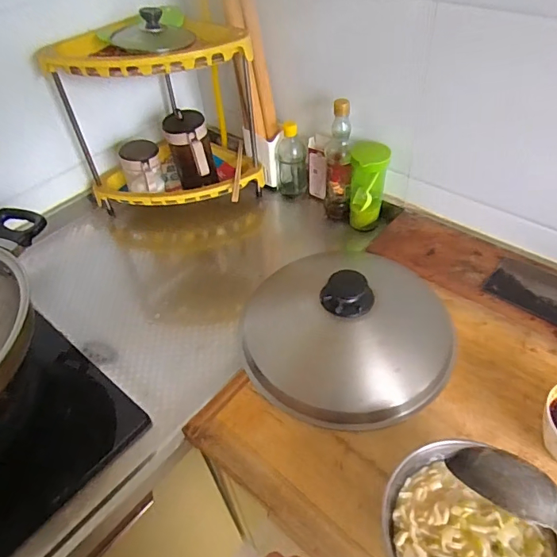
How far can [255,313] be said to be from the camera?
2.273 feet

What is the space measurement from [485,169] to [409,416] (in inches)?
18.42

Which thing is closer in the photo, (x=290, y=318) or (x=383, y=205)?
(x=290, y=318)

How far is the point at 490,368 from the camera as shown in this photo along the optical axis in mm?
643

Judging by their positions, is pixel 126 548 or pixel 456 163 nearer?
pixel 126 548

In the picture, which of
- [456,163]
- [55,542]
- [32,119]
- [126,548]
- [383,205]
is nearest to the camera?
[55,542]

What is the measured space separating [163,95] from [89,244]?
0.40 m

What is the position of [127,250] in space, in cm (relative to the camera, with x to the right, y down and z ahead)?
(-36.1, -6.7, 107.8)

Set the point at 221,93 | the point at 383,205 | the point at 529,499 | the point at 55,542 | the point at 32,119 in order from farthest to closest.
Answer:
1. the point at 32,119
2. the point at 221,93
3. the point at 383,205
4. the point at 55,542
5. the point at 529,499

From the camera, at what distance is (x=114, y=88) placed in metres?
0.94

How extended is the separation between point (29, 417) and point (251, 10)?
825 mm

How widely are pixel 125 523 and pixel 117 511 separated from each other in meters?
0.04

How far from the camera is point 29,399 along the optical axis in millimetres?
713

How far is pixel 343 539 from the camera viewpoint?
509 mm

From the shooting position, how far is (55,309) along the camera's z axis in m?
0.88

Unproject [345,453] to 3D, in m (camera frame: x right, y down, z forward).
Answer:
(0.086, 0.224, 0.574)

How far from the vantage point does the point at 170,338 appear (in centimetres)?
76.3

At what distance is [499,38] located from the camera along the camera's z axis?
0.68 meters

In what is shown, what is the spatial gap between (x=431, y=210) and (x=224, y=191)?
43.4 cm

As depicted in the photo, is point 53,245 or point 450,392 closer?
point 450,392

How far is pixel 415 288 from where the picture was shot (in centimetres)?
69.1

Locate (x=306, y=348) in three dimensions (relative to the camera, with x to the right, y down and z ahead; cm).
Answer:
(4.1, 10.1, 64.7)

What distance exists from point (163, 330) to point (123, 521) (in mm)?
290
